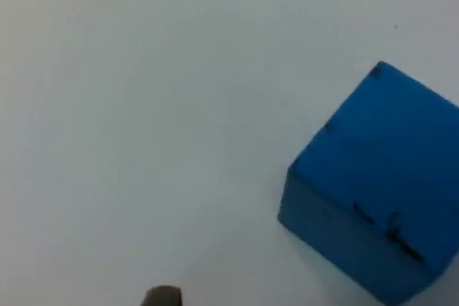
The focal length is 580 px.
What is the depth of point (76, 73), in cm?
23.2
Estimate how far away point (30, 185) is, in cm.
21.3
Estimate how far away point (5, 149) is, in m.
0.219
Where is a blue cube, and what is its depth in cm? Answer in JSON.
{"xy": [394, 184], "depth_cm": 16.1}
